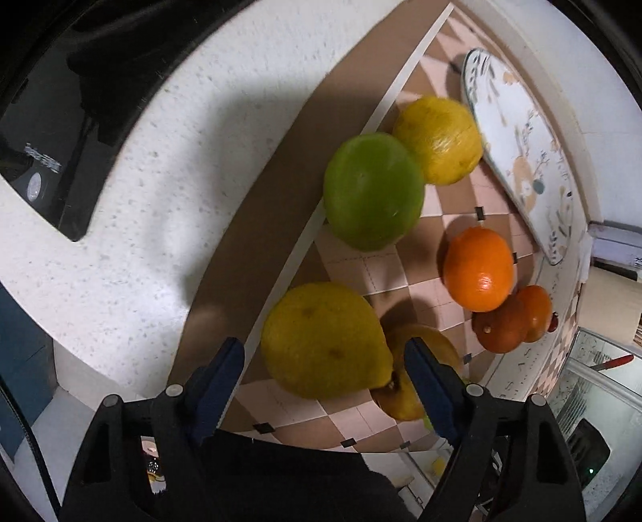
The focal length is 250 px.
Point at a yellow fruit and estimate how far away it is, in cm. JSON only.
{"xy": [324, 347], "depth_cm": 9.1}
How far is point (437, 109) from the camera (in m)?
0.103
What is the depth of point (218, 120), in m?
0.106
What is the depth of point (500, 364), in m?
0.219
